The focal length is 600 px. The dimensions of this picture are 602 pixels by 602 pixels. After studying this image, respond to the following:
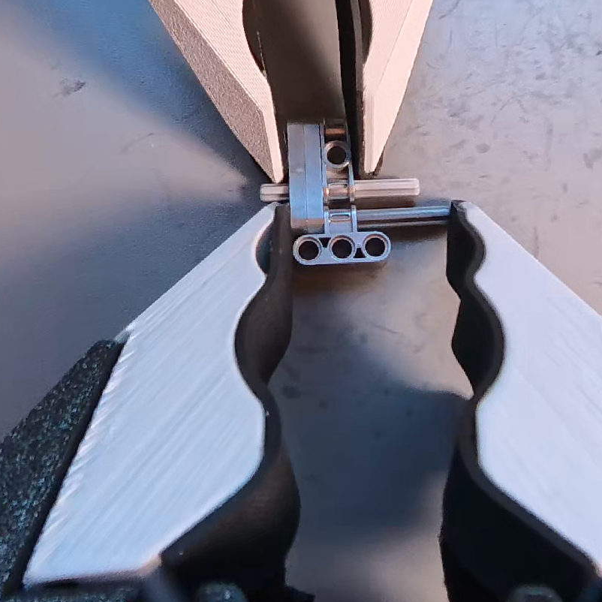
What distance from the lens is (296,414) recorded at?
0.148m

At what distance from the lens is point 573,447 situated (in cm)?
7.3

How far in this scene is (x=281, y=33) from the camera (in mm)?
164

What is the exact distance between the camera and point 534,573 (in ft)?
0.217

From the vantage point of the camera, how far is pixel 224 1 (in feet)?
0.396

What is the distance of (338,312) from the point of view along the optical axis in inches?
5.92
